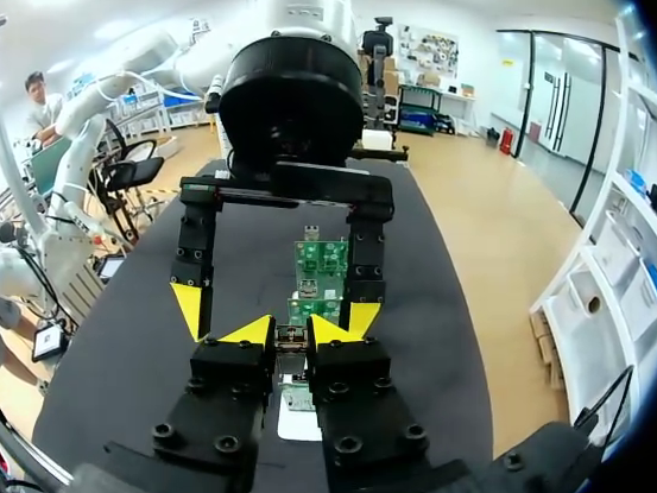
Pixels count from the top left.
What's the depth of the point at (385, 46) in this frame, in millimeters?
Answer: Approximately 1716 mm.
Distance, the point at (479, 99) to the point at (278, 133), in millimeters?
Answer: Approximately 4889 mm.
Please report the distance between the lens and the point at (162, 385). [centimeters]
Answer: Approximately 25.1 cm.
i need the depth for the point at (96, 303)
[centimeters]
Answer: Approximately 32.6 cm.
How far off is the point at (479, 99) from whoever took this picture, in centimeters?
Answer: Approximately 328.8 cm.
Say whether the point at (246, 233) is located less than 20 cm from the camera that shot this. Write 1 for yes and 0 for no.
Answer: 0
